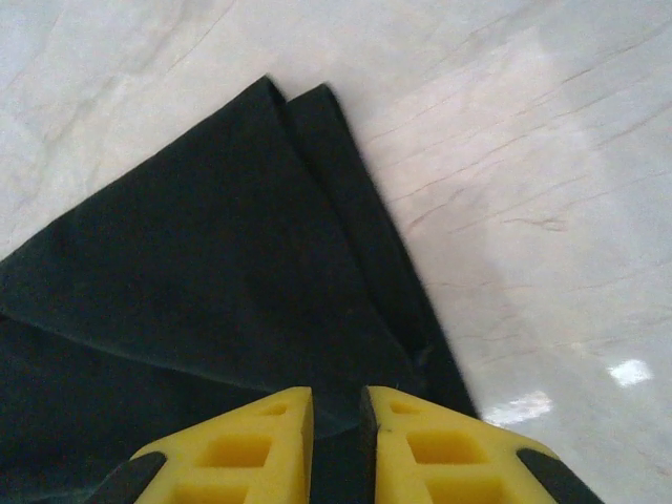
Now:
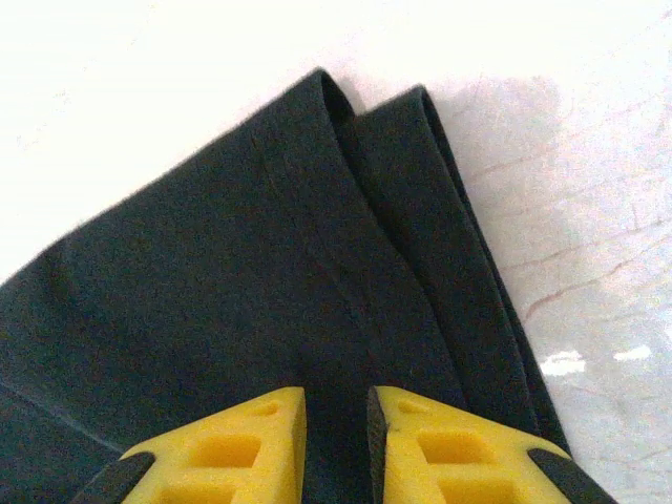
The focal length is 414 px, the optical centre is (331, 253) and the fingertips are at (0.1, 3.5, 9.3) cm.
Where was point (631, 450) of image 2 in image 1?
[481, 325]
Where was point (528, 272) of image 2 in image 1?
[404, 202]
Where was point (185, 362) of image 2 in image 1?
[164, 284]
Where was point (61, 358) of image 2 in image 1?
[66, 294]
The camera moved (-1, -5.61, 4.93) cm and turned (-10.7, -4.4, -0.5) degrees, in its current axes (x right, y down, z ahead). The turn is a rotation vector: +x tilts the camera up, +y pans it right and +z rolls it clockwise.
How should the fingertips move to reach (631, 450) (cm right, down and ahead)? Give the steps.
Same point in image 1: (481, 325)
Lens distortion: small
With the camera's turn undone = (481, 325) rotated by (10.7, 4.4, 0.5) degrees = (515, 249)
Parallax in y = 249 - 450 = -201 px
Pixels from centre = 249 - 253 = -4 px
Depth = (focal length * move down - pixels from centre * move ahead) / parallax = (414 * (-5.61) - (-4) * 4.93) / (-201) = (-2322.54 - (-19.72)) / (-201) = -2302.82 / (-201) = 11.5 cm
Right of the camera ~ 8.5 cm
Down from the camera ~ 5.5 cm
Offset = (right, down, depth) - fingertips = (8.5, 5.5, 11.5) - (0.1, 3.5, 9.3) = (8.4, 2.0, 2.2) cm
If I closed now, would that point be between the fingertips? no
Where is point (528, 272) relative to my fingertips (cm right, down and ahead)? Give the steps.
Same point in image 1: (404, 202)
Lens distortion: small
With the camera's turn undone = (404, 202) rotated by (10.7, 4.4, 0.5) degrees = (442, 120)
Parallax in y = 120 - 272 = -152 px
Pixels from centre = 120 - 253 = -133 px
Depth = (focal length * move down - pixels from centre * move ahead) / parallax = (414 * (-5.61) - (-133) * 4.93) / (-152) = (-2322.54 - (-655.69)) / (-152) = -1666.85 / (-152) = 11.0 cm
Right of the camera = (x - centre x) * depth / focal length = (528 - 331) * 11.0 / 414 = 5.2 cm
Down from the camera = (y - centre y) * depth / focal length = (272 - 253) * 11.0 / 414 = 0.5 cm
Offset = (right, down, depth) - fingertips = (5.2, 0.5, 11.0) - (0.1, 3.5, 9.3) = (5.1, -3.0, 1.7) cm
If I closed now, would that point be between the fingertips? no
